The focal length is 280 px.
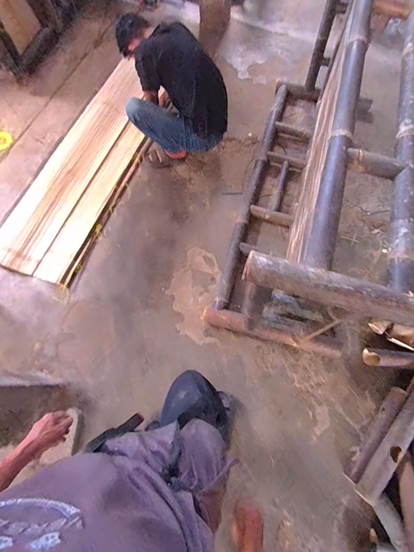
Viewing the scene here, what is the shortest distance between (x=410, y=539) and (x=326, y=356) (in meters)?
0.672

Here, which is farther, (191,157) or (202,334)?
(191,157)

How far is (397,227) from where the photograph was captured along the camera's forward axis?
0.688 meters

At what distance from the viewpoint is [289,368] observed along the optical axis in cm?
129.3

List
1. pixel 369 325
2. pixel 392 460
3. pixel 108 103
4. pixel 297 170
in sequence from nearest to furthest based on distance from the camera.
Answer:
pixel 392 460 < pixel 369 325 < pixel 297 170 < pixel 108 103

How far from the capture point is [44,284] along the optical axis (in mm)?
1518

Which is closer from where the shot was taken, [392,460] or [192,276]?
[392,460]

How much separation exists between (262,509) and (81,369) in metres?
0.936

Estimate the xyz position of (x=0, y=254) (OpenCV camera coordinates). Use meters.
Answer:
(-1.034, -0.110, 1.520)

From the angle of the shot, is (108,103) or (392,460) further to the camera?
(108,103)

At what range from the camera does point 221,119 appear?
5.034 ft

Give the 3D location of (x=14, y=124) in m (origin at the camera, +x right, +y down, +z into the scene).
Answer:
(-1.311, -1.051, 2.042)

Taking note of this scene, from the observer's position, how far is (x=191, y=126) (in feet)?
5.020

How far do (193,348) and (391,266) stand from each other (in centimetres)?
94.6

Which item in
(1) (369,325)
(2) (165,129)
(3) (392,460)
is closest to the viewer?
(3) (392,460)

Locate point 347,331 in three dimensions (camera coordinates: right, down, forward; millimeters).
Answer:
(678, 262, 1293)

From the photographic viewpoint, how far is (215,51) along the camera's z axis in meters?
1.992

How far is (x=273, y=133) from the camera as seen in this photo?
1.706 m

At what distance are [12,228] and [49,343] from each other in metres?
0.654

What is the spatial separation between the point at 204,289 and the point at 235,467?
2.534 ft

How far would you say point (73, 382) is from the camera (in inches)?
51.83

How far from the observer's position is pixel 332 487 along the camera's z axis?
3.751 ft

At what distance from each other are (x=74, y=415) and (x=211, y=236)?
104.4cm
